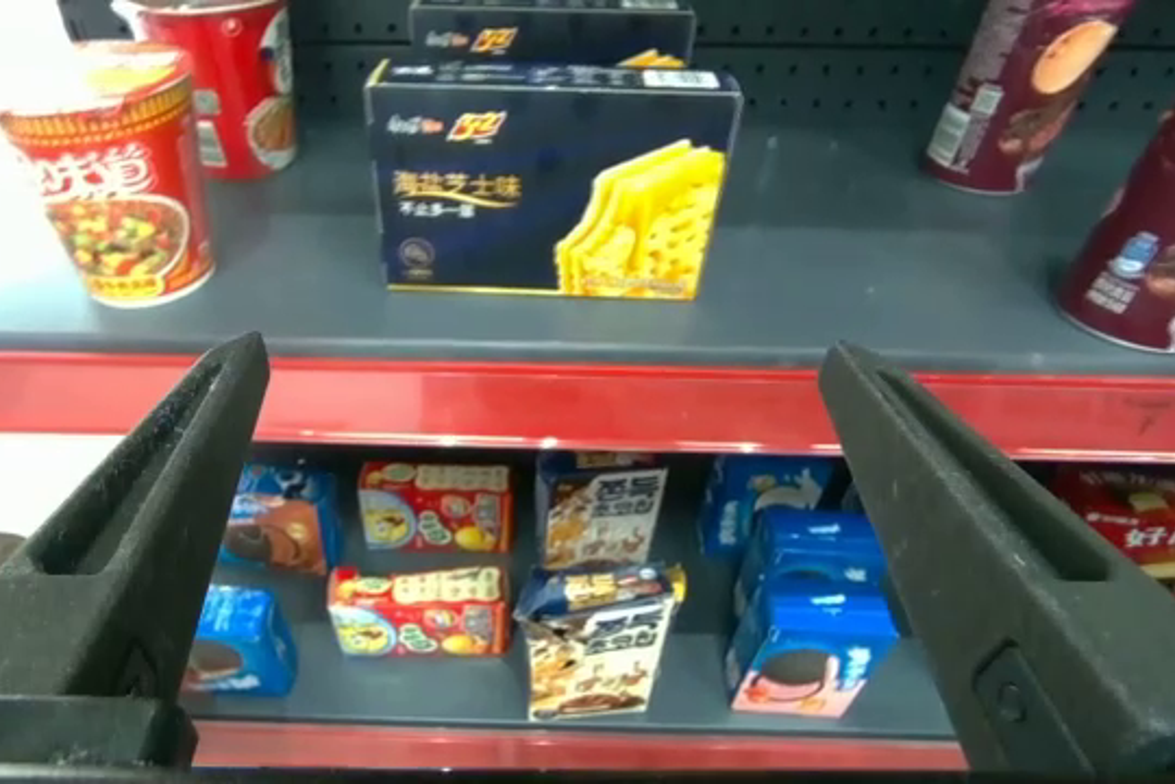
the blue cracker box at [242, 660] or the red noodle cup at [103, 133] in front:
The red noodle cup
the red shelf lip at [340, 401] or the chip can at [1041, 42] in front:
The red shelf lip
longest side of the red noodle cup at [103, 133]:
11.8 centimeters
